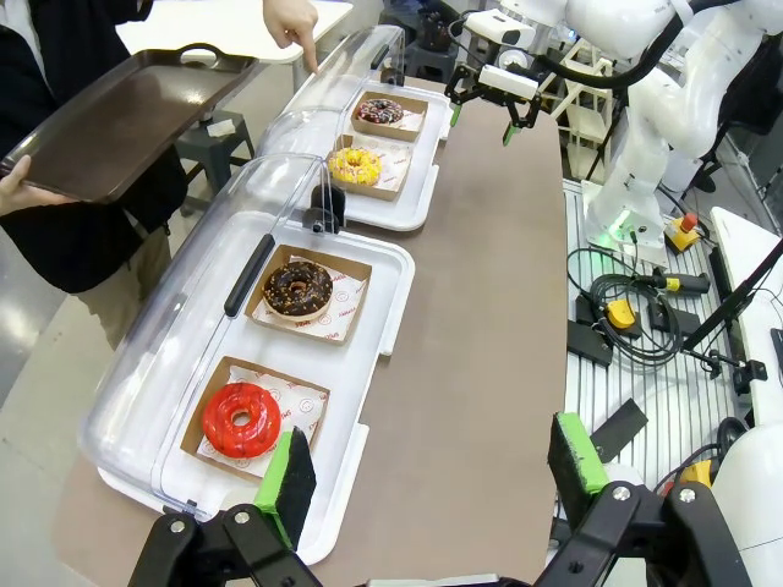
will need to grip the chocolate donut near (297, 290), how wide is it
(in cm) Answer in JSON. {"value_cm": 9.4}
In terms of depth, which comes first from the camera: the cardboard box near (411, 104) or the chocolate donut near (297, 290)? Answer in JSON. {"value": "chocolate donut"}
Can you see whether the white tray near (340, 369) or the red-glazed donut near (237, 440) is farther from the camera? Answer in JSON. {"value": "white tray"}
